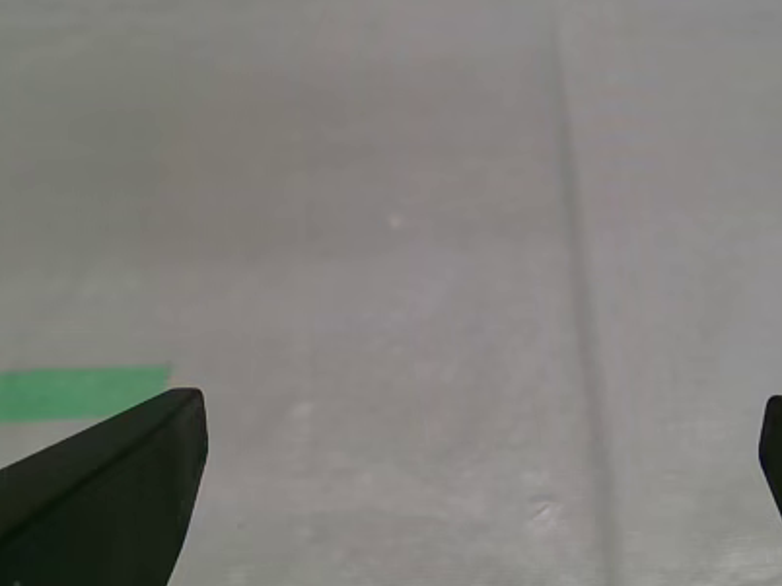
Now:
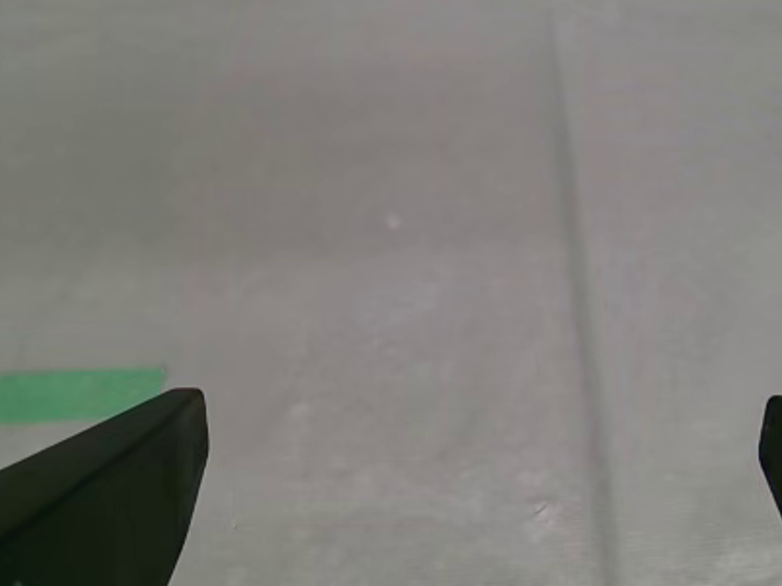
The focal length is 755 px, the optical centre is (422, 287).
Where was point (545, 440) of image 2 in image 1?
[547, 440]
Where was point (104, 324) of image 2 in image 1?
[106, 322]
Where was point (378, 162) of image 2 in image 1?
[380, 161]
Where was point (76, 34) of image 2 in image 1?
[78, 32]
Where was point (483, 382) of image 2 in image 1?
[485, 381]
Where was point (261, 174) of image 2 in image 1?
[263, 173]
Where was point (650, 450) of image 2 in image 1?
[652, 450]
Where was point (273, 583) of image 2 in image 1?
[275, 581]
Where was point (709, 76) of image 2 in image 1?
[710, 77]
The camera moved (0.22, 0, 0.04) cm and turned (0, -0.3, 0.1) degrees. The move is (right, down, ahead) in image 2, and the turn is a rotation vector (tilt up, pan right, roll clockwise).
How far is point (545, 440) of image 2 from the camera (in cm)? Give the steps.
In image 1: (547, 440)
Lens distortion: small
Without the rotation = (547, 440) rotated by (0, 0.3, -0.1) degrees = (551, 440)
Parallax in x = 551 - 545 = 6 px, too small to triangulate
Depth by eye: about 28.0 cm
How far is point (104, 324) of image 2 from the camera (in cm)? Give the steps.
In image 1: (106, 322)
Lens distortion: small
Without the rotation = (106, 322) rotated by (0, 0.3, -0.1) degrees = (111, 322)
Parallax in x = 111 - 104 = 7 px, too small to triangulate
Depth by eye: about 28.8 cm
